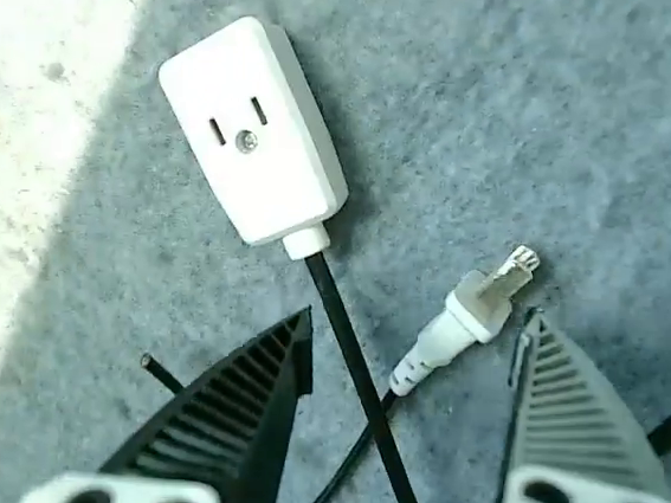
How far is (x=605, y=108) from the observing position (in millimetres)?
126

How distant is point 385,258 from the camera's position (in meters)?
0.151

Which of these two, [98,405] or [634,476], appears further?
[98,405]

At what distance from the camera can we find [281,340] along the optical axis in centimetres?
11.8

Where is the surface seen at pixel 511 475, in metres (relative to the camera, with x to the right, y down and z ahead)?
(0.026, 0.032, 0.077)

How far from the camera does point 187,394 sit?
9.8cm

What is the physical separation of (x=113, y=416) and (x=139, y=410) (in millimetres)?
12

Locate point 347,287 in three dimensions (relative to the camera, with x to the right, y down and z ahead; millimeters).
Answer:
(3, 10, 157)

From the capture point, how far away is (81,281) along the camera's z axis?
181 millimetres

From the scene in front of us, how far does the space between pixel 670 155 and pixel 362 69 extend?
7.7cm

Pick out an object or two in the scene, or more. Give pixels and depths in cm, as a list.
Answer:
- prongs [516, 265]: 13.5 cm

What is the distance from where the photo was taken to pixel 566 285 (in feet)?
0.460

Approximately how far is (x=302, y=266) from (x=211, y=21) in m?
0.072

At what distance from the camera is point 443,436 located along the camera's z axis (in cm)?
16.3

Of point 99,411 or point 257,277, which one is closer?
point 257,277

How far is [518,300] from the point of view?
0.474 ft

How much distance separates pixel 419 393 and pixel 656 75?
0.103 metres
